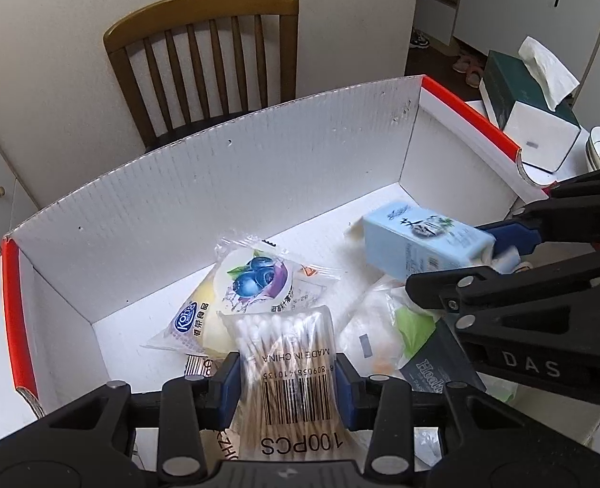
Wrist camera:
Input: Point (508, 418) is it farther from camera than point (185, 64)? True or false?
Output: False.
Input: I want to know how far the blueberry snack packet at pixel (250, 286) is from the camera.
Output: 18.0 centimetres, roughly.
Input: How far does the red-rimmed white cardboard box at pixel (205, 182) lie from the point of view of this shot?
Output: 19.4 centimetres or so.
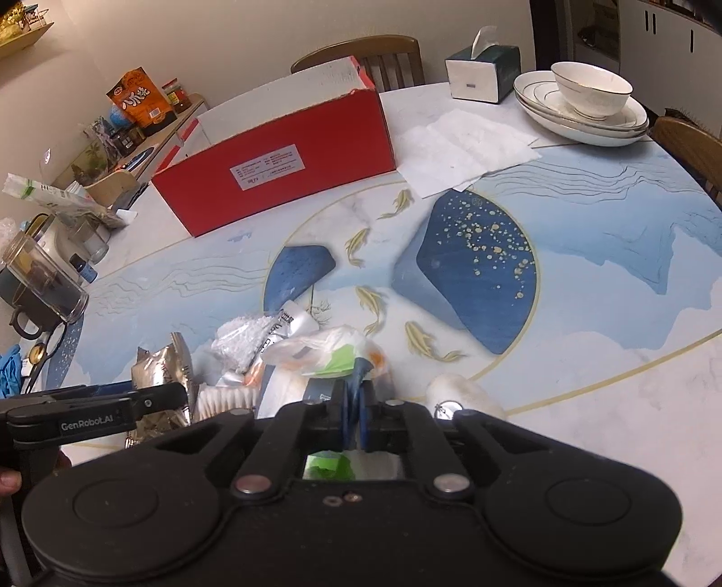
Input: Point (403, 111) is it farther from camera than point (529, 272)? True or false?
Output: True.
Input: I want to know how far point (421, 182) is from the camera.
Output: 34.4 centimetres, roughly.
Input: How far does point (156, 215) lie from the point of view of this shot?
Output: 51.2 centimetres or so.
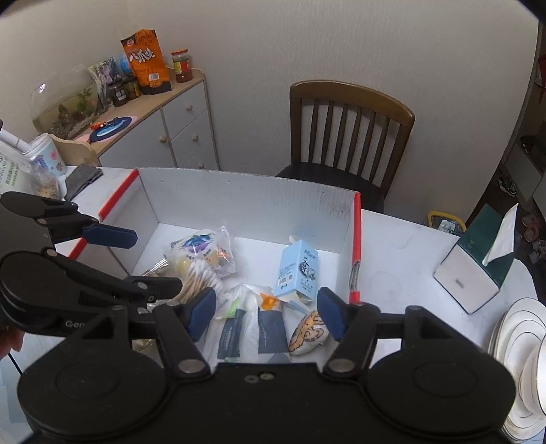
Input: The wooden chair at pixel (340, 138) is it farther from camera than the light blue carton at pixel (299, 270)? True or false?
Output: True.
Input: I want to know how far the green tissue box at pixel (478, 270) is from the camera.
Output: 22.4 centimetres, roughly.
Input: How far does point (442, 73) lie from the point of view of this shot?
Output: 58.9 centimetres or so.
